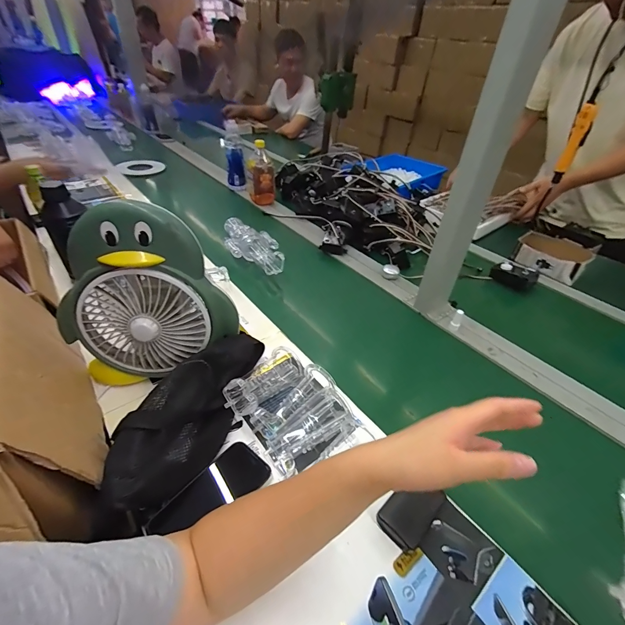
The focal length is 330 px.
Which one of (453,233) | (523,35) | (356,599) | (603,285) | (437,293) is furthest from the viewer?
(603,285)

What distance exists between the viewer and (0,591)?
19.8 cm

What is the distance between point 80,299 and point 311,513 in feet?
1.37

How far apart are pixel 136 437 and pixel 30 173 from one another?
0.79 m

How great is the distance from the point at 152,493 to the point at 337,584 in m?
0.24

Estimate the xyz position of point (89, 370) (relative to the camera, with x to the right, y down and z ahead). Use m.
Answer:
(-0.373, 0.097, 0.554)

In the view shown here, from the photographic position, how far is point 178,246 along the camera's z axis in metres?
0.46

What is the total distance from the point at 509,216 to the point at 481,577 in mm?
1096

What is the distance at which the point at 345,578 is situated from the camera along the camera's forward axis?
0.38 metres

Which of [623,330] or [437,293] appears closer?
[437,293]

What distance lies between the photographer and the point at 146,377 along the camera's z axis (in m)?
0.56

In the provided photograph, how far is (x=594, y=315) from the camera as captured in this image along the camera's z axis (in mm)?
845

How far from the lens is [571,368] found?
91.6 cm

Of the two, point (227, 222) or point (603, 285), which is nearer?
point (227, 222)

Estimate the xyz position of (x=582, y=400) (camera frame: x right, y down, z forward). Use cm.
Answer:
(48.3, 15.8, 59.3)

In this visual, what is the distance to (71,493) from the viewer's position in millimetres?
363

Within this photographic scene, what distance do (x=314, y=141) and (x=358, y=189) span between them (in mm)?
1231

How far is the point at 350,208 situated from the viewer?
3.239ft

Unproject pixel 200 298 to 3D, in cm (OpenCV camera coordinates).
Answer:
(-16.8, -2.1, 49.5)

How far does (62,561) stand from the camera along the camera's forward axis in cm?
23.7

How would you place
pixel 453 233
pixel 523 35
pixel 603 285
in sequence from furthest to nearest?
pixel 603 285 → pixel 453 233 → pixel 523 35

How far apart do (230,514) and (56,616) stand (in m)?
0.15

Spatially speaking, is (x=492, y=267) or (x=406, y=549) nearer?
(x=406, y=549)
